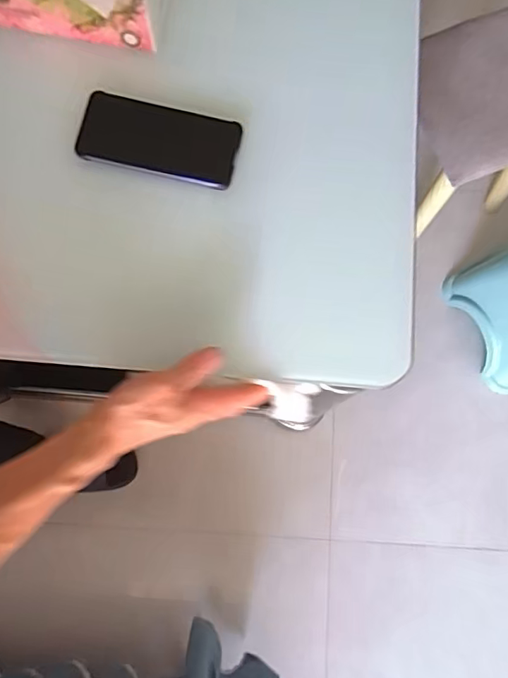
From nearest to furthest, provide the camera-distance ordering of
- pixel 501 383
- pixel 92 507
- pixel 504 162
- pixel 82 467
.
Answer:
pixel 82 467
pixel 504 162
pixel 92 507
pixel 501 383

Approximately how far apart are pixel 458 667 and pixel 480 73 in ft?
3.563

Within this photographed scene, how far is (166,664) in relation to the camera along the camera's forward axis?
86.2cm

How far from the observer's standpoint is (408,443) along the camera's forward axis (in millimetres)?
1064

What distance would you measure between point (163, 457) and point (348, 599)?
47.4 cm

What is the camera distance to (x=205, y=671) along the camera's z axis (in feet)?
2.403

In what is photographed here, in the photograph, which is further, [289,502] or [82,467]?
[289,502]

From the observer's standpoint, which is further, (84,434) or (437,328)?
(437,328)

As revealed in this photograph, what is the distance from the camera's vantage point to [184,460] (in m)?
1.035

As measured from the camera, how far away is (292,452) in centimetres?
105.8

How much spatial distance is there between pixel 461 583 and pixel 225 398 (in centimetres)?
81.4

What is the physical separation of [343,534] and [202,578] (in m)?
0.304

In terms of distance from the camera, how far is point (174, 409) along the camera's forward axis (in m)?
0.413

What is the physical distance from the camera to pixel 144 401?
1.314 feet

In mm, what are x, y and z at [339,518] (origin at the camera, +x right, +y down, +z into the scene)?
(176, 384, 1016)

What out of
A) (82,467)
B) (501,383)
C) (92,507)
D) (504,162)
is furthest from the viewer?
(501,383)

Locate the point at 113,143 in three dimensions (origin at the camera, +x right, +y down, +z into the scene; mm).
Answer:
(-144, -195, 528)

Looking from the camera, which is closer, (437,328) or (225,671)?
(225,671)

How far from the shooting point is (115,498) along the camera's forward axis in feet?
3.223

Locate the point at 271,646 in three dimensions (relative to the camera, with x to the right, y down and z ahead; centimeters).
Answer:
(3.1, 59.1, 90.0)

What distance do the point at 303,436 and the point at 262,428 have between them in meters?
0.090

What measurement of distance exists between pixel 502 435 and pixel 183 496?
0.686 meters

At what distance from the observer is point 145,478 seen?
101.1 centimetres
